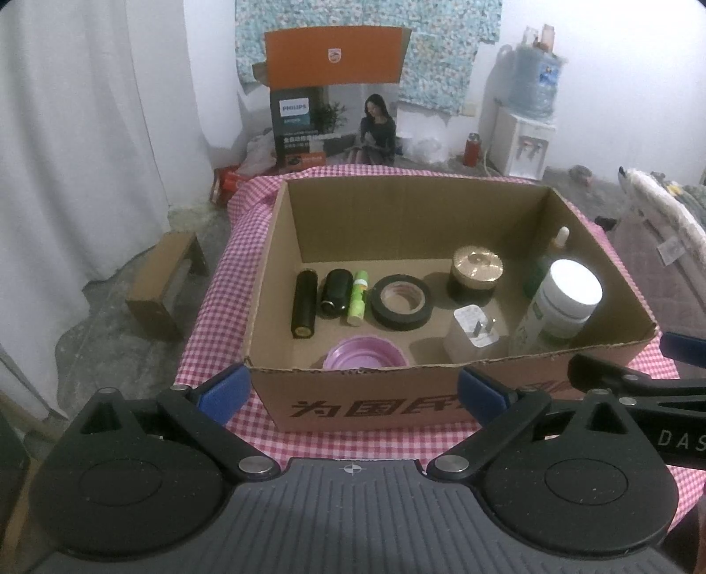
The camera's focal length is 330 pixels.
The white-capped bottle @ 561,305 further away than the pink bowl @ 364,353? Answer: nope
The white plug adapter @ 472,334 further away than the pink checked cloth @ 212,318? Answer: nope
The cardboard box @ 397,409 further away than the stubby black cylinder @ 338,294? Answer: nope
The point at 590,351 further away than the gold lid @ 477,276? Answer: nope
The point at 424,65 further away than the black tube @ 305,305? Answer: yep
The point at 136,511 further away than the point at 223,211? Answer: nope
